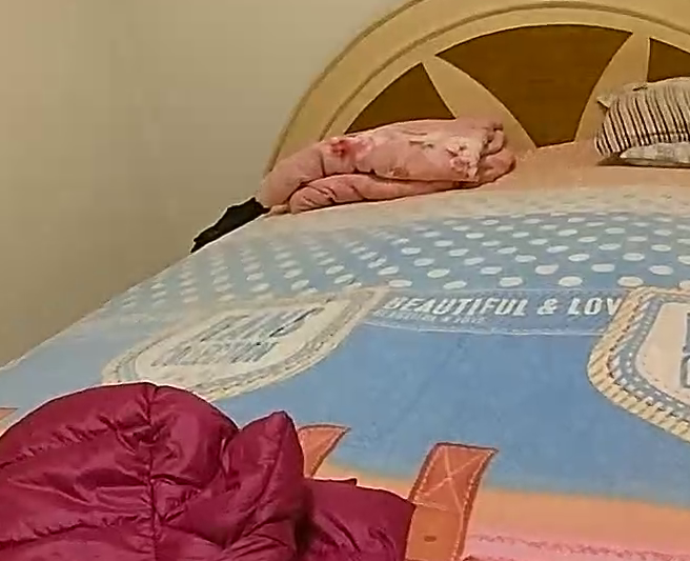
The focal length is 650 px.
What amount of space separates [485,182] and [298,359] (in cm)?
88.4

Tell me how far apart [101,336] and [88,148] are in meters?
1.404

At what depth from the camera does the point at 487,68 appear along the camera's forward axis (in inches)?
68.40

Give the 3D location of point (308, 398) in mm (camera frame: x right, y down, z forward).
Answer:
(-32, 105, 574)

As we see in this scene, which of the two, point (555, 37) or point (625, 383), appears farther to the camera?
point (555, 37)

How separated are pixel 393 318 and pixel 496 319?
11.8cm

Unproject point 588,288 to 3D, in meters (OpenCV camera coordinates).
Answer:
(0.274, -0.003, 0.703)

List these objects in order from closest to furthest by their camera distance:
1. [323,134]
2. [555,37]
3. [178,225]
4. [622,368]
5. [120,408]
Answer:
[120,408]
[622,368]
[555,37]
[323,134]
[178,225]

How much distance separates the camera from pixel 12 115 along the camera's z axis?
184.7cm

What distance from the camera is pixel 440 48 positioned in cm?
177.1

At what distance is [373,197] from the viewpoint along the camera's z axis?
144.8 centimetres

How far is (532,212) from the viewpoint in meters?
1.087

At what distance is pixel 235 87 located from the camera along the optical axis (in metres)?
2.143

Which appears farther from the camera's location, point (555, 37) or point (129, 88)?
point (129, 88)

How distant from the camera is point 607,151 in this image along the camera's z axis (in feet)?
4.697

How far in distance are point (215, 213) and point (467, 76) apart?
1.047 meters

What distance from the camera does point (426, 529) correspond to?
367 mm

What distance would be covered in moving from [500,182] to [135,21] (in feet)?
5.051

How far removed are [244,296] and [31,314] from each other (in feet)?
3.912

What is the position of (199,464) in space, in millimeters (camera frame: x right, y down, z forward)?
(-74, 93, 318)

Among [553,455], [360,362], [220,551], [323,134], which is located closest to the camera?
[220,551]

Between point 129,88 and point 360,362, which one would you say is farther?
point 129,88

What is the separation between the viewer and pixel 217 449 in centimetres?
33.1
